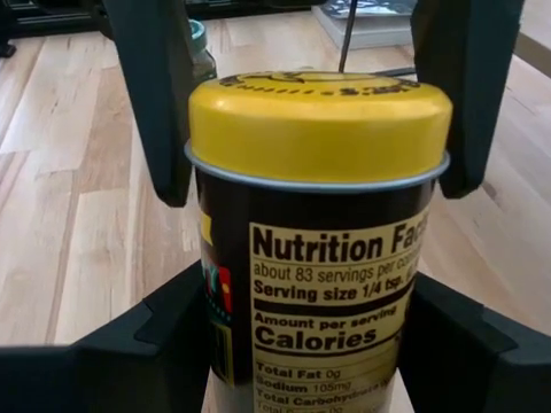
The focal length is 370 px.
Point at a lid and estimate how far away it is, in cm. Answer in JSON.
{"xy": [294, 126], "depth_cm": 5.2}
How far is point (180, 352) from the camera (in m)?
0.069
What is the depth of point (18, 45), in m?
0.528
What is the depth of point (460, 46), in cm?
8.0
